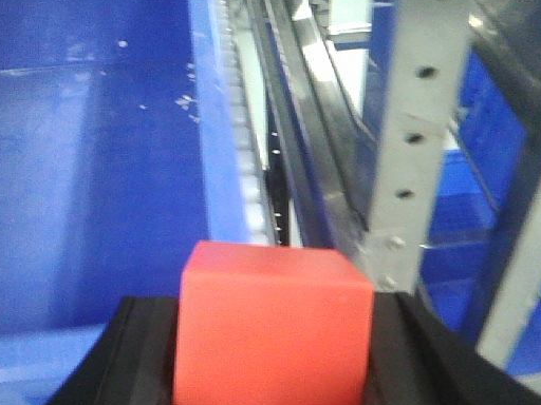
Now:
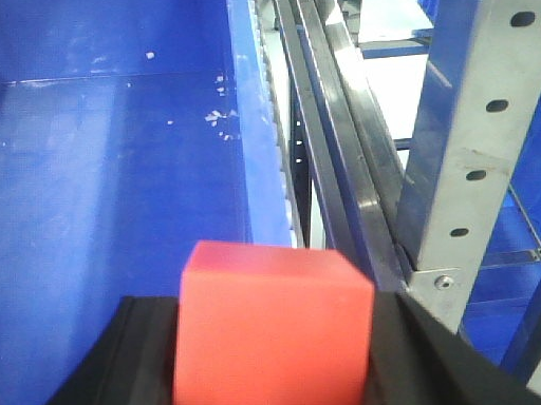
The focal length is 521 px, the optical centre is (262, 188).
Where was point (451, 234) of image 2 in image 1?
[397, 196]
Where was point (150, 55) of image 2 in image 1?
[123, 44]
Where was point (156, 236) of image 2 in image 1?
[131, 211]
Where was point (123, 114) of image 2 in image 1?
[98, 100]
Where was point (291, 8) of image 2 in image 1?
[260, 2]
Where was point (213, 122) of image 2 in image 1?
[185, 106]
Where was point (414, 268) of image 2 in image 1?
[367, 230]
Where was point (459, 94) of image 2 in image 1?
[391, 63]
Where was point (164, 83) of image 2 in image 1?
[137, 71]
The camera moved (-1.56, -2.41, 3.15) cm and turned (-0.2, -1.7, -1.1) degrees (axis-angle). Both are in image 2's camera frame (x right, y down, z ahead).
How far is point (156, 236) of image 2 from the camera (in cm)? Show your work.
Same point in image 1: (131, 211)
Lens distortion: small
Corrected for the turn = (131, 211) rotated by (0.2, 1.7, 1.1) degrees = (147, 207)
Shift in y = 207 - 236 = -29 px
Pixels from centre = 207 - 188 = 19 px
Depth = (focal length * move down - pixels from centre * move ahead) / shift = (521 * (-2.41) - 19 * 3.15) / (-29) = (-1255.61 - 59.85) / (-29) = -1315.46 / (-29) = 45.4 cm
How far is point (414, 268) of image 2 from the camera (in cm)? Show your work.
Same point in image 1: (367, 230)
Lens distortion: small
Corrected for the turn = (367, 230) rotated by (0.2, 1.7, 1.1) degrees = (382, 231)
Shift in y = 231 - 268 = -37 px
Pixels from centre = 231 - 188 = 43 px
Depth = (focal length * move down - pixels from centre * move ahead) / shift = (521 * (-2.41) - 43 * 3.15) / (-37) = (-1255.61 - 135.45) / (-37) = -1391.06 / (-37) = 37.6 cm
